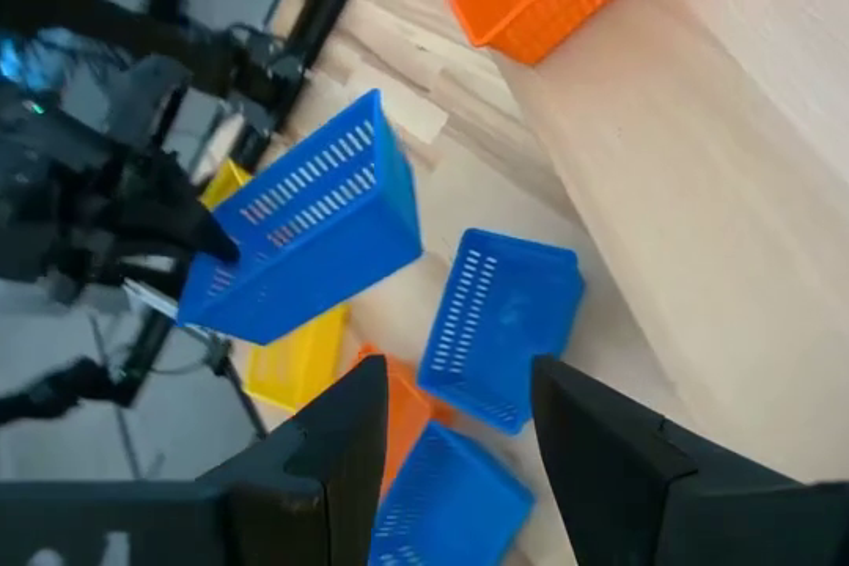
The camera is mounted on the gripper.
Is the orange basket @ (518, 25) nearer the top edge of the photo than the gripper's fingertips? Yes.
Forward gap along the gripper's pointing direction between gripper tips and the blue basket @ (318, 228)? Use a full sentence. The gripper's remaining advance to be level with the blue basket @ (318, 228) is 14.6 cm.
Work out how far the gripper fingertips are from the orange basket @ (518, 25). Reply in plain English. Straight-line range from the fingertips to the orange basket @ (518, 25): 26.3 cm.
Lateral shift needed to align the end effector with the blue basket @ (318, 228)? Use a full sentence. Measured left/right from the fingertips, the blue basket @ (318, 228) sits 5.9 cm left.
